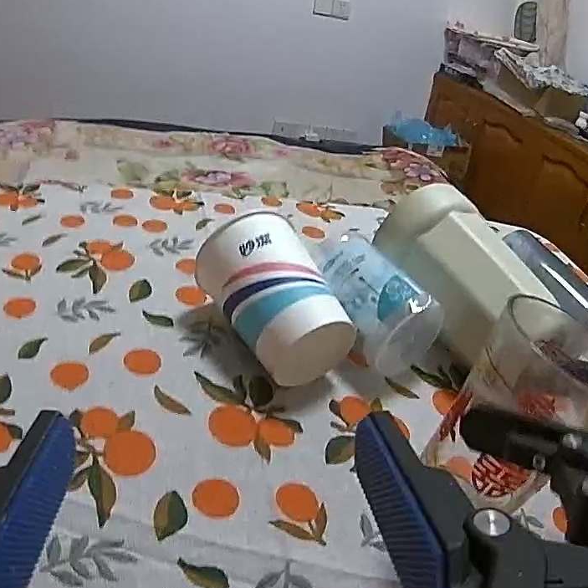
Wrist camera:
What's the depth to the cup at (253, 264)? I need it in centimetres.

Roughly 27.8 centimetres from the viewpoint.

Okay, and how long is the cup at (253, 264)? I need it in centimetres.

Roughly 10.1 centimetres.

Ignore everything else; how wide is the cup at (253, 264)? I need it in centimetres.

Approximately 5.6 centimetres.

